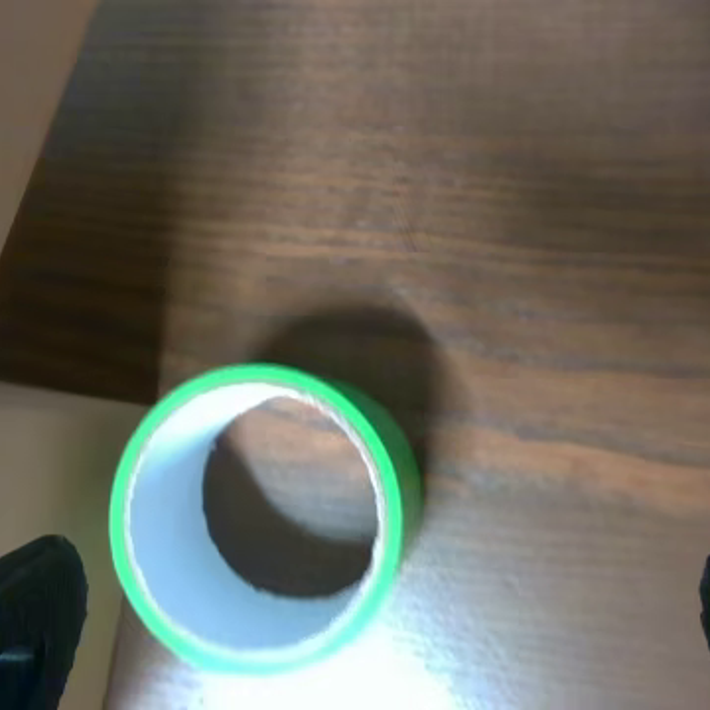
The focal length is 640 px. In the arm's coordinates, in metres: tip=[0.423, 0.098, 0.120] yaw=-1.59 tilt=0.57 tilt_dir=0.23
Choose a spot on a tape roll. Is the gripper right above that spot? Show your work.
Tape roll: pixel (241, 630)
Going straight down, the gripper lands at: (448, 499)
Offset right in the image: about -0.062 m
Offset up in the image: about -0.038 m
Image right, in the arm's axes = (cos(yaw), sin(yaw)) = (cos(-1.59), sin(-1.59)) = (-0.019, -1.000)
Image up, in the arm's axes = (-sin(yaw), cos(yaw)) = (1.000, -0.019)
Move = offset right * image right + offset up * image up = -0.062 * (-0.019, -1.000) + (-0.038) * (1.000, -0.019) = (-0.037, 0.063) m
Target = tip + move = (0.423, 0.098) + (-0.037, 0.063) = (0.386, 0.161) m
Distance to move = sqrt((-0.037)^2 + 0.063^2) = 0.073 m
Lined up (within 0.02 m)? 0.073 >= 0.02, so no
